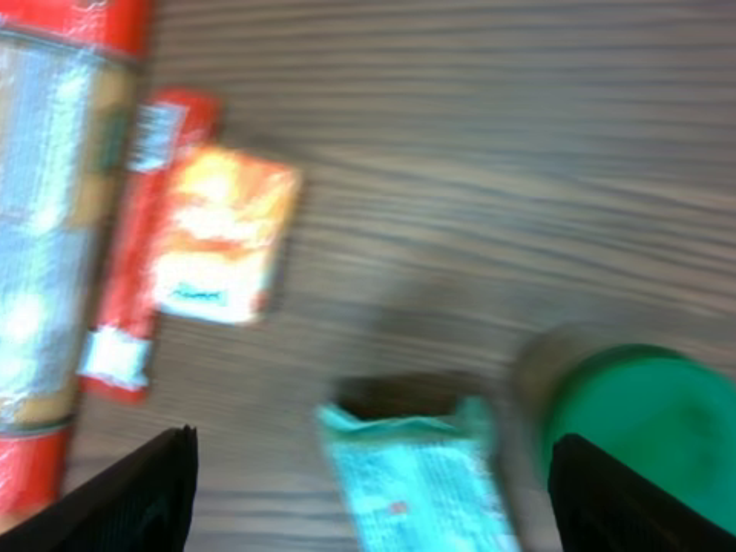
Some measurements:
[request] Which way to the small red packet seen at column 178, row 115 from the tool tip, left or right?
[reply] My answer: left.
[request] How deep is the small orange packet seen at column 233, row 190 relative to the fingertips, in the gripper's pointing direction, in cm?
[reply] Roughly 14.1 centimeters ahead of the tips.
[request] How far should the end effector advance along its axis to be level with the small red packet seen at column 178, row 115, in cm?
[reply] 17.6 centimeters in the pointing direction.
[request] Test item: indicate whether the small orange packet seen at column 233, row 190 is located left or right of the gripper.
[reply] Looks like left.
